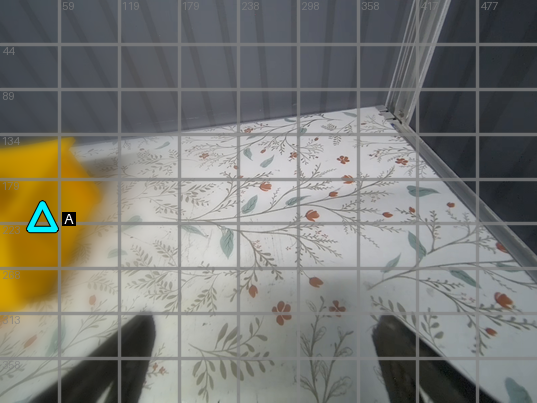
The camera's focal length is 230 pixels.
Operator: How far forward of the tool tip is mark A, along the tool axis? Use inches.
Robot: ~5.1 inches.
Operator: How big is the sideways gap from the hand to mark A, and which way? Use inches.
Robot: Left by 8.5 inches.
